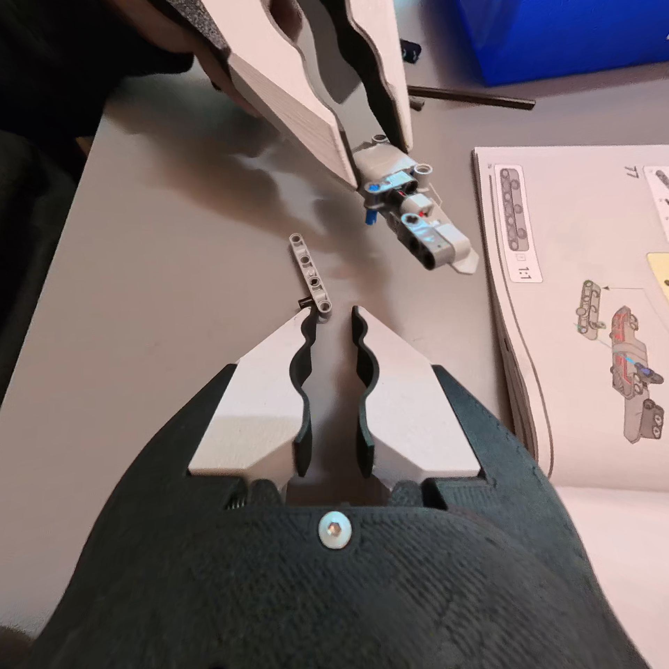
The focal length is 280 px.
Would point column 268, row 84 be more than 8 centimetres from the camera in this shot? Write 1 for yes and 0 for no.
1
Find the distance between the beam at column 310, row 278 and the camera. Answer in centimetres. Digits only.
15.8
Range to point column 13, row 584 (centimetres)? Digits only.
12.7
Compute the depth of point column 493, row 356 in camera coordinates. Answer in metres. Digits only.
0.147
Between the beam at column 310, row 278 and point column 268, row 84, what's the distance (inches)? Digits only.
3.2
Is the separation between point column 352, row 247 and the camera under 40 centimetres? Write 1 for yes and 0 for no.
1
